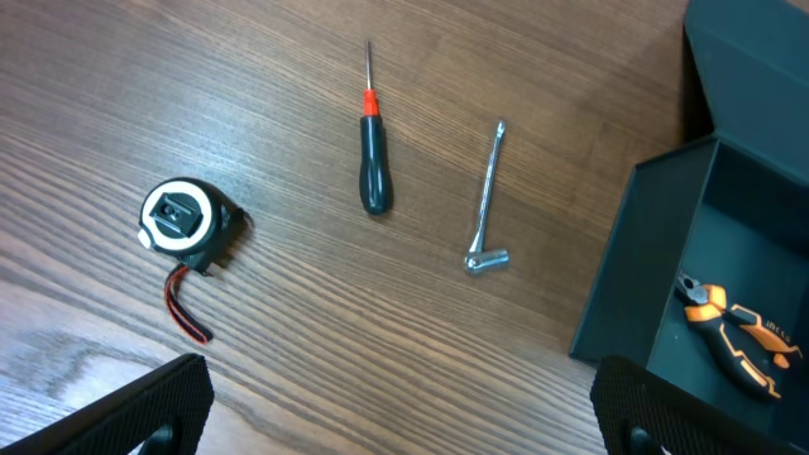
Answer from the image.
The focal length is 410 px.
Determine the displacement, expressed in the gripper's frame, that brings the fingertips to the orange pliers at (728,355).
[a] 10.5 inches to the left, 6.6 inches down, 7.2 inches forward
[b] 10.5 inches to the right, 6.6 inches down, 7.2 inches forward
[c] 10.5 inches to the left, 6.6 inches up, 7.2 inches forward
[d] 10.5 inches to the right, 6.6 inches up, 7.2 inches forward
[b]

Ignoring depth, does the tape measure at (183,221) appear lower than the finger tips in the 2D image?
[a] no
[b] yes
[a]

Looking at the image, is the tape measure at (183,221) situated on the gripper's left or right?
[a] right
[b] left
[b]

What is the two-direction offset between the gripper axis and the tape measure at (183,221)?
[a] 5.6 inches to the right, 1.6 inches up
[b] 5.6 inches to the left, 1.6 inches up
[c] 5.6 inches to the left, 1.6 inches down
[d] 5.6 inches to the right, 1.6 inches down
[c]

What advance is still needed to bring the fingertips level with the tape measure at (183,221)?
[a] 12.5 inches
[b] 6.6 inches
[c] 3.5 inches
[b]

